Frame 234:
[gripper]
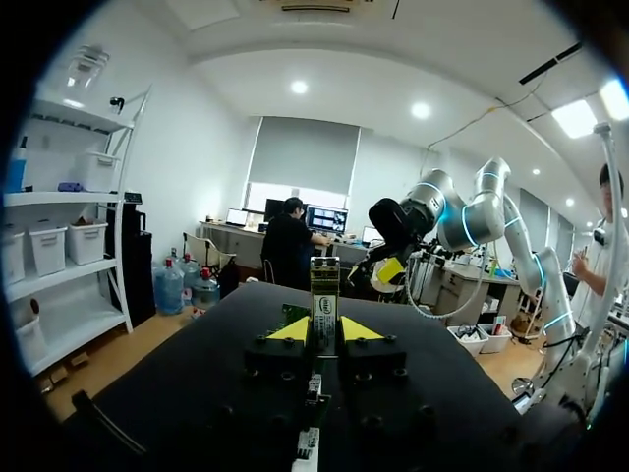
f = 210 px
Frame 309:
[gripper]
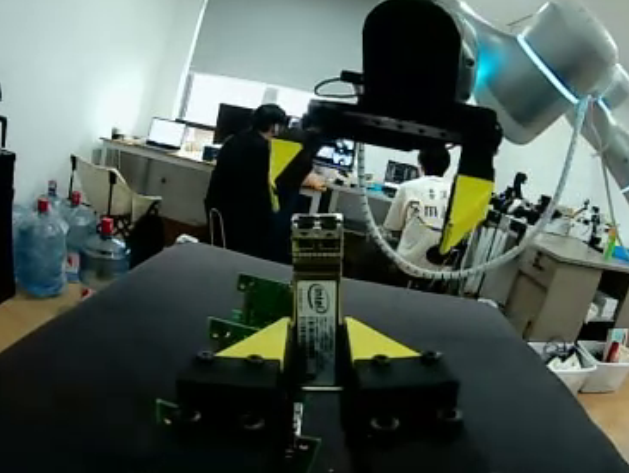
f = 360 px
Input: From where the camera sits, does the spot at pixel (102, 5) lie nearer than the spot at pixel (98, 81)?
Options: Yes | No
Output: Yes
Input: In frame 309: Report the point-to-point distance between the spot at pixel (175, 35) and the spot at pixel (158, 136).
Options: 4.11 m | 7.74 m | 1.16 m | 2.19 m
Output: 1.16 m
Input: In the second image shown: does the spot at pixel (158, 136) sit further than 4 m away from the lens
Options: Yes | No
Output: No
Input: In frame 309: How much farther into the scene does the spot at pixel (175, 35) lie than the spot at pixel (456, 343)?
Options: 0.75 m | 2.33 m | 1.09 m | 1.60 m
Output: 2.33 m
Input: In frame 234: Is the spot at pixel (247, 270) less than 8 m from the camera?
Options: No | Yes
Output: Yes
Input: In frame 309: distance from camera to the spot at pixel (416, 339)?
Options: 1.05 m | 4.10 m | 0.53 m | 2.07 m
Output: 0.53 m
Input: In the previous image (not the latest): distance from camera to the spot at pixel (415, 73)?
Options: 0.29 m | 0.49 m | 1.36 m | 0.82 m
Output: 1.36 m
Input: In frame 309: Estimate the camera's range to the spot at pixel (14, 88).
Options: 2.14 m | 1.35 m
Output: 1.35 m
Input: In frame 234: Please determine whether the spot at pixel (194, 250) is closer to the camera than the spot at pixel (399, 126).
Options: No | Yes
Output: Yes
